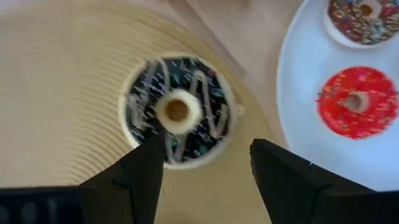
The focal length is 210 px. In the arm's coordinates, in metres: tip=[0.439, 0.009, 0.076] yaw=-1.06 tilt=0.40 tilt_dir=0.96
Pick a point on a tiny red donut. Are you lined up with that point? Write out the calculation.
Tiny red donut: pixel (356, 102)
Spot straight below the gripper: (214, 136)
Error right in the picture ≈ 0.094 m
Error up in the picture ≈ 0.022 m
Picture right, in the arm's axes = (cos(yaw), sin(yaw)) = (cos(-1.06), sin(-1.06)) = (0.489, -0.872)
Picture up, in the arm's axes = (-sin(yaw), cos(yaw)) = (0.872, 0.489)
Move = error right × picture right + error up × picture up = 0.094 × (0.489, -0.872) + 0.022 × (0.872, 0.489) = (0.065, -0.071) m
Goal = tip + move = (0.439, 0.009) + (0.065, -0.071) = (0.504, -0.062) m
Distance to move = √(0.065² + (-0.071)²) = 0.096 m
Lined up (within 0.02 m)? 0.096 ≥ 0.02, so no
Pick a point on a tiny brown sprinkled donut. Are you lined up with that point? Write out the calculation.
Tiny brown sprinkled donut: pixel (364, 11)
Spot straight below the gripper: (214, 136)
Error right in the picture ≈ 0.098 m
Error up in the picture ≈ 0.081 m
Picture right, in the arm's axes = (cos(yaw), sin(yaw)) = (cos(-1.06), sin(-1.06)) = (0.489, -0.872)
Picture up, in the arm's axes = (-sin(yaw), cos(yaw)) = (0.872, 0.489)
Move = error right × picture right + error up × picture up = 0.098 × (0.489, -0.872) + 0.081 × (0.872, 0.489) = (0.119, -0.046) m
Goal = tip + move = (0.439, 0.009) + (0.119, -0.046) = (0.558, -0.037) m
Distance to move = √(0.119² + (-0.046)²) = 0.128 m
Lined up (within 0.02 m)? 0.128 ≥ 0.02, so no
